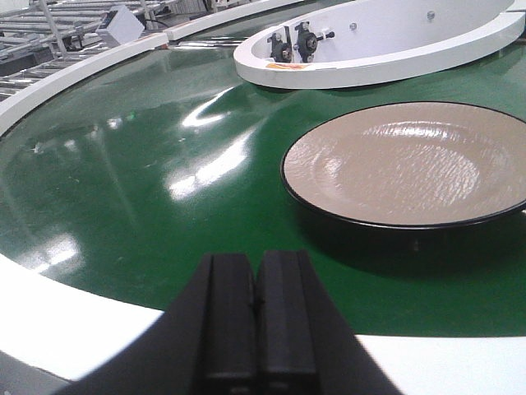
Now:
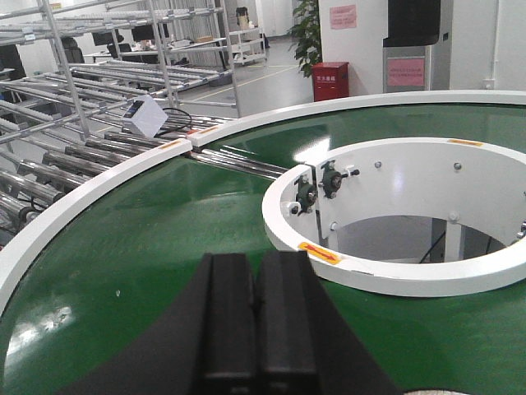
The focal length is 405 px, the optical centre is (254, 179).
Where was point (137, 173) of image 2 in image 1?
[112, 63]
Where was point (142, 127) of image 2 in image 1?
[119, 37]
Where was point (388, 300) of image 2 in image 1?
[352, 91]
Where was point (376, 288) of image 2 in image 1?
[340, 82]
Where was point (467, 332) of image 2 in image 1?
[424, 93]
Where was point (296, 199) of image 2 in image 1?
[270, 56]
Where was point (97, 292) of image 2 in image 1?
[78, 134]
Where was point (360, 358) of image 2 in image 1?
on the gripper
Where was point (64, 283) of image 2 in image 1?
[47, 135]
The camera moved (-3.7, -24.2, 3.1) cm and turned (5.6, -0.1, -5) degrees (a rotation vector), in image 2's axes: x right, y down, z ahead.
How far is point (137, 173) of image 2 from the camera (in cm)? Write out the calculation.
In image 1: (112, 63)
Lens distortion: small
With the camera's turn undone = (112, 63) rotated by (-5.6, 0.1, 5) degrees = (125, 93)
Disparity in y = 93 - 173 = -80 px
Pixels from centre = 93 - 179 = -86 px
Depth = (focal length * move down - pixels from centre * move ahead) / disparity = (405 * (-24.2) - (-86) * 3.1) / (-80) = (-9801 - (-266.6)) / (-80) = -9534.4 / (-80) = 119.2 cm
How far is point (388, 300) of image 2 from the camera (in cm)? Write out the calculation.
In image 1: (352, 91)
Lens distortion: small
With the camera's turn undone = (352, 91) rotated by (-5.6, 0.1, 5) degrees = (357, 140)
Disparity in y = 140 - 300 = -160 px
Pixels from centre = 140 - 179 = -39 px
Depth = (focal length * move down - pixels from centre * move ahead) / disparity = (405 * (-24.2) - (-39) * 3.1) / (-160) = (-9801 - (-120.9)) / (-160) = -9680.1 / (-160) = 60.5 cm
